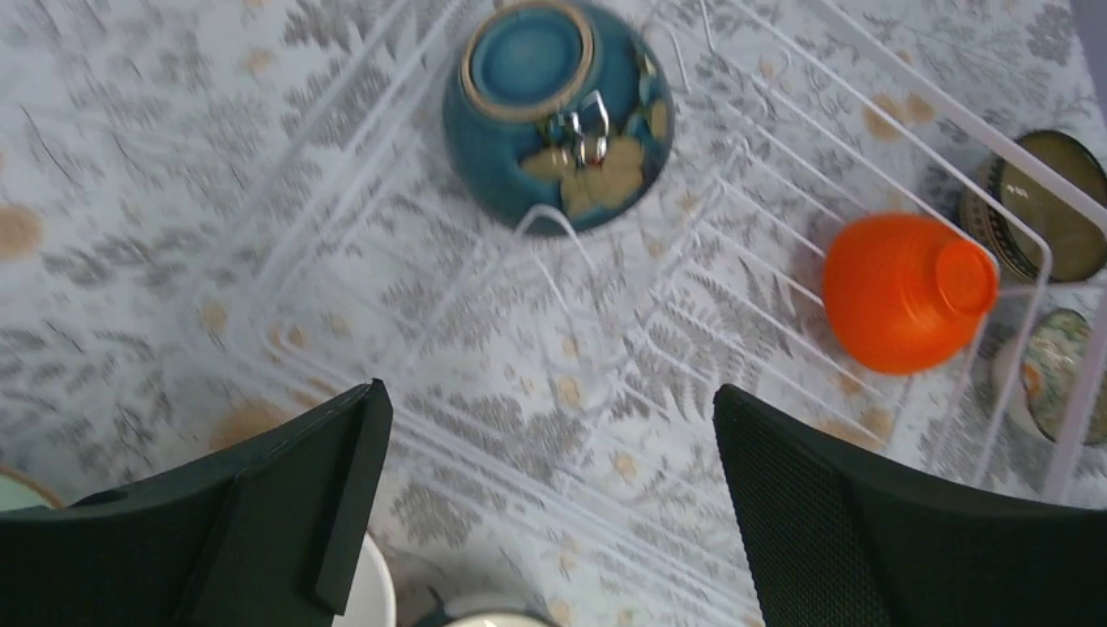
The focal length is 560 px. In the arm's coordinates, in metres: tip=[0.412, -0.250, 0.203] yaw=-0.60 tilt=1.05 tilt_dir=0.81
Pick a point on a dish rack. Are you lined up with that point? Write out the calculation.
Dish rack: at (555, 346)
Where the gripper would land if it went straight down: (463, 398)
Gap right in the picture ≈ 0.056 m
Gap up in the picture ≈ 0.032 m
Picture right, in the arm's axes = (cos(yaw), sin(yaw)) = (cos(-0.60), sin(-0.60)) = (0.825, -0.565)
Picture up, in the arm's axes = (-sin(yaw), cos(yaw)) = (0.565, 0.825)
Move = gap right × picture right + gap up × picture up = 0.056 × (0.825, -0.565) + 0.032 × (0.565, 0.825) = (0.064, -0.005) m
Target = tip + move = (0.412, -0.250) + (0.064, -0.005) = (0.476, -0.255) m
Length of the move = √(0.064² + (-0.005)²) = 0.064 m
Lined up (within 0.02 m)? 0.064 ≥ 0.02, so no
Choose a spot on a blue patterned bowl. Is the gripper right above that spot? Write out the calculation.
Blue patterned bowl: at (559, 97)
Where the gripper would land if it went straight down: (463, 398)
Gap right in the picture ≈ 0.023 m
Gap up in the picture ≈ 0.126 m
Picture right, in the arm's axes = (cos(yaw), sin(yaw)) = (cos(-0.60), sin(-0.60)) = (0.825, -0.565)
Picture up, in the arm's axes = (-sin(yaw), cos(yaw)) = (0.565, 0.825)
Move = gap right × picture right + gap up × picture up = 0.023 × (0.825, -0.565) + 0.126 × (0.565, 0.825) = (0.090, 0.091) m
Target = tip + move = (0.412, -0.250) + (0.090, 0.091) = (0.502, -0.159) m
Length of the move = √(0.090² + 0.091²) = 0.128 m
Lined up (within 0.02 m)? 0.128 ≥ 0.02, so no
